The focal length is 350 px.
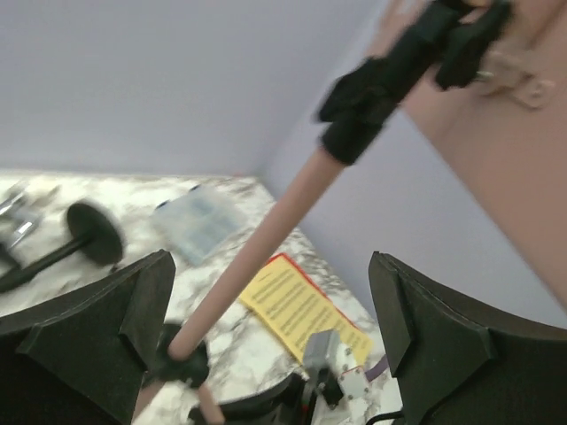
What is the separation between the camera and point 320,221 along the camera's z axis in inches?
39.93

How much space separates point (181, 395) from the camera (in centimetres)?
47.2

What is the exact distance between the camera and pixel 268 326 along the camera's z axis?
2.133ft

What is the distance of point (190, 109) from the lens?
2.417 ft

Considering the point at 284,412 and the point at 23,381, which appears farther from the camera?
the point at 284,412

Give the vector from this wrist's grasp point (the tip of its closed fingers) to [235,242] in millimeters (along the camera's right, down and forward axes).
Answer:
(-105, 37, 613)

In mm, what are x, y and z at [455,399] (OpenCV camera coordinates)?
(38, 41, 77)

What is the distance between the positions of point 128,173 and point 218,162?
26.9 centimetres

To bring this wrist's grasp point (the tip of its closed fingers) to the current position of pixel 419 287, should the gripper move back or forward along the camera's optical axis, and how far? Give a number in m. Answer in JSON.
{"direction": "back", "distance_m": 0.048}

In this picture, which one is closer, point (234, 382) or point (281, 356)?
point (234, 382)

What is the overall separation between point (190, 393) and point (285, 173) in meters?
0.727

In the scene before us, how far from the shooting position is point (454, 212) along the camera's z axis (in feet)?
2.618

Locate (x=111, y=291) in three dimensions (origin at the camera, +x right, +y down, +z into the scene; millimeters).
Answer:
(-50, 22, 99)

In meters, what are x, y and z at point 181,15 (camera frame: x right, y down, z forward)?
(-0.175, -0.335, 0.573)

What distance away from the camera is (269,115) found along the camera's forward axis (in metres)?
0.909

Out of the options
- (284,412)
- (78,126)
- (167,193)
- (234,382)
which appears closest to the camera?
(284,412)

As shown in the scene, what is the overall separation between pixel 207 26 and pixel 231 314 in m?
0.517

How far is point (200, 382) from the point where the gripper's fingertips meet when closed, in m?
0.198

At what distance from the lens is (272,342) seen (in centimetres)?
63.1

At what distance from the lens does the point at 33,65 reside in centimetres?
50.3

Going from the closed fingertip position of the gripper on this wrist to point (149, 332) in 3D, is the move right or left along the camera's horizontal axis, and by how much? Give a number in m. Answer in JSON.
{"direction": "left", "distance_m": 0.043}

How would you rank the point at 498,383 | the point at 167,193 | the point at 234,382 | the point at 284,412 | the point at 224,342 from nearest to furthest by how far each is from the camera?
the point at 498,383, the point at 284,412, the point at 234,382, the point at 224,342, the point at 167,193

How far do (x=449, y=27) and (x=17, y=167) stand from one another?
2.136 ft

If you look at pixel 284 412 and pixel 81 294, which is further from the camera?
pixel 284 412

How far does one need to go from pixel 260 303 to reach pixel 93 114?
0.465 metres

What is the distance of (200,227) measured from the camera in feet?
2.244

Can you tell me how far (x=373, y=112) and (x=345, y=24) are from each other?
712 millimetres
